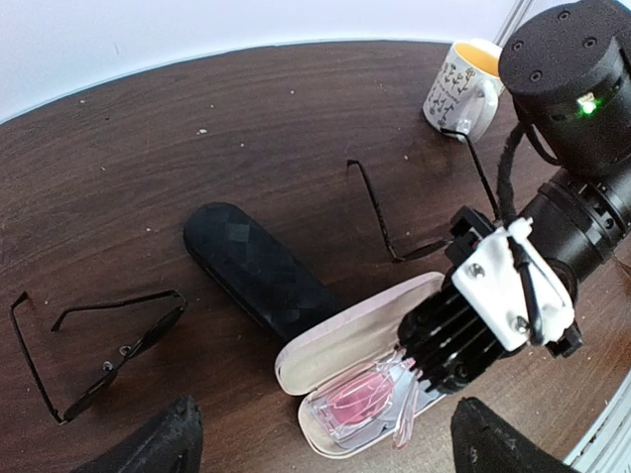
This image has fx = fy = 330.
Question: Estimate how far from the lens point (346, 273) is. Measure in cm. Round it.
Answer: 31 centimetres

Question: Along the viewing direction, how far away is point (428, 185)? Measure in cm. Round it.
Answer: 38 centimetres

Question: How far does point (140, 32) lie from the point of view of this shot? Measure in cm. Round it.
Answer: 39 centimetres

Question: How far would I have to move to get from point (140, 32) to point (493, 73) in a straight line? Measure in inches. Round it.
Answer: 20 inches

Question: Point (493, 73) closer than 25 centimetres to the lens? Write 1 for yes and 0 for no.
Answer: 0

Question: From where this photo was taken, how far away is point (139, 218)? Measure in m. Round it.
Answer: 0.31 metres

